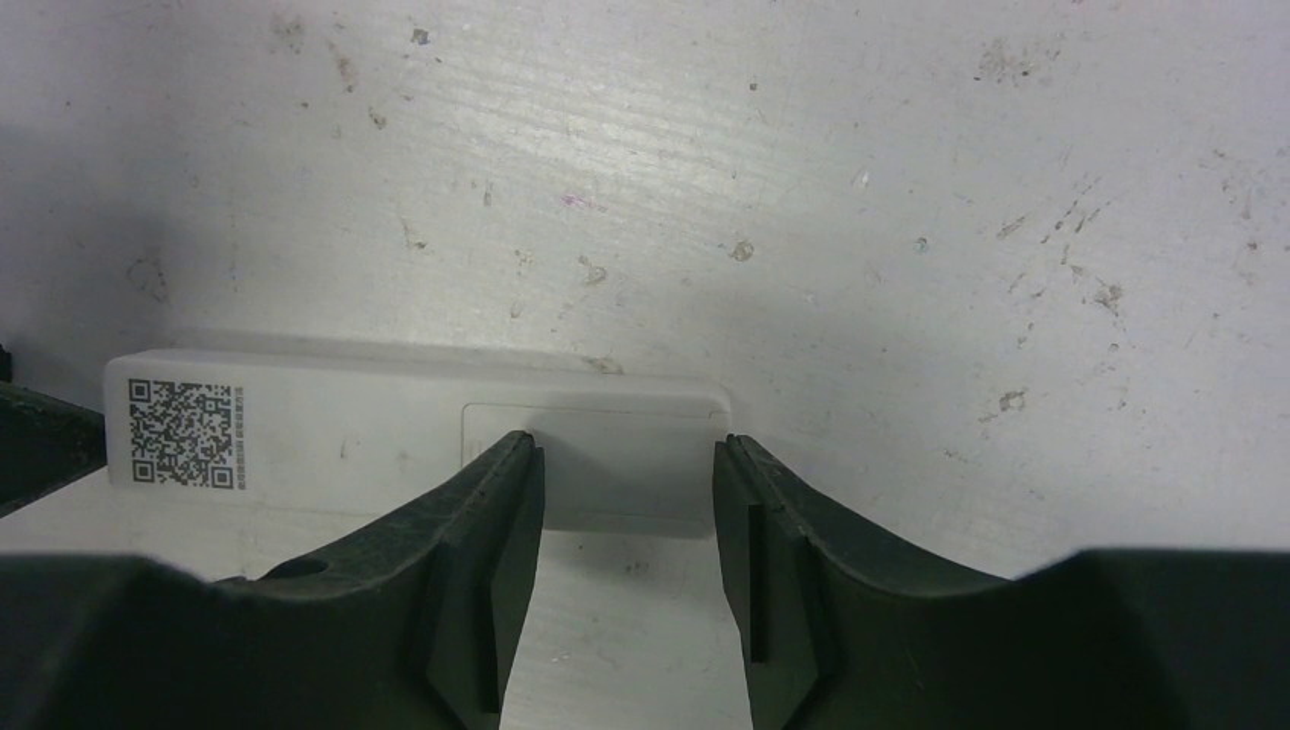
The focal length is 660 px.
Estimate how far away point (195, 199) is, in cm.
16.8
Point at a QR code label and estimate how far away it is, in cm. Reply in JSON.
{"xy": [186, 414], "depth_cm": 15.3}
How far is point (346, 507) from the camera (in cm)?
15.5
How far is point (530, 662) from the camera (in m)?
0.18
